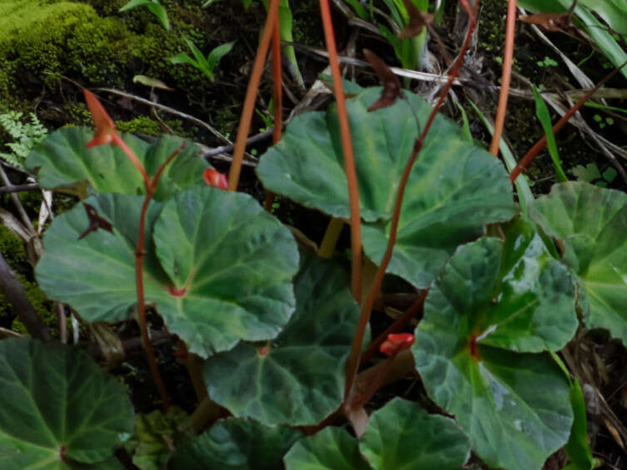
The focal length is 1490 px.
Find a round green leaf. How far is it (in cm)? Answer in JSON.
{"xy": [379, 168], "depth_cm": 57.0}
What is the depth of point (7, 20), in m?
0.681
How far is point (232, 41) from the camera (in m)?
0.700
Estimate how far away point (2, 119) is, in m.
0.656
